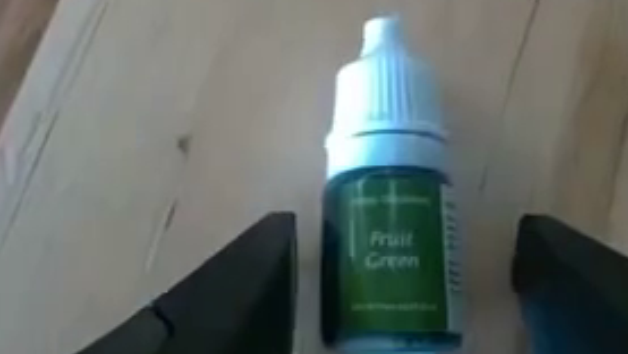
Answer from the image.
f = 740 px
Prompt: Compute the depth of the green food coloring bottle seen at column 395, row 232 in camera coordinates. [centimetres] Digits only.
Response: 9.4

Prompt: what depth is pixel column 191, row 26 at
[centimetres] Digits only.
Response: 12.3

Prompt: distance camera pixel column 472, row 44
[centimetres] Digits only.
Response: 11.9

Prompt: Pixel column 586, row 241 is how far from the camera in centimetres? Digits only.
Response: 9.4

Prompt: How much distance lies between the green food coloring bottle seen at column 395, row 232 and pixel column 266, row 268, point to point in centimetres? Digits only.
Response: 1.8

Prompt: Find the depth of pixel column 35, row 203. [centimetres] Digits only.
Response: 11.8

